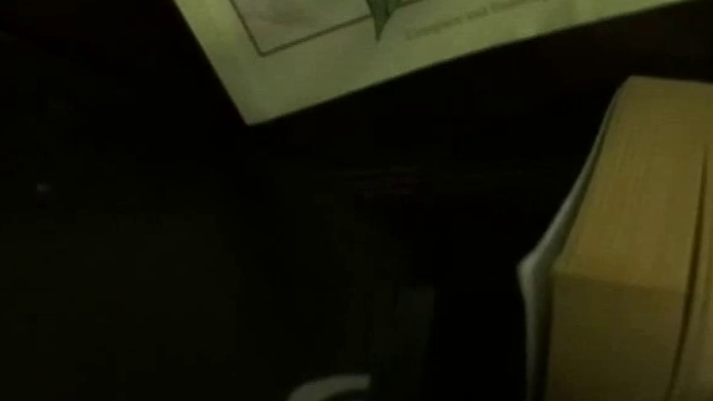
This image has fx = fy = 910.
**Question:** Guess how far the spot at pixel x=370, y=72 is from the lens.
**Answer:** Approx. 210 mm.

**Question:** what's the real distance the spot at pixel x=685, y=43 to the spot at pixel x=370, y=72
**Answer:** Approx. 80 mm.

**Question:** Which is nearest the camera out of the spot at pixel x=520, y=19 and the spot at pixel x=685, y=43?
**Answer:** The spot at pixel x=520, y=19.

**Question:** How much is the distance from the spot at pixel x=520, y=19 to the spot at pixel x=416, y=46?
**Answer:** Approx. 25 mm.

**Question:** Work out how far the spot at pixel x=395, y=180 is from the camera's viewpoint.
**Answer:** Approx. 243 mm.

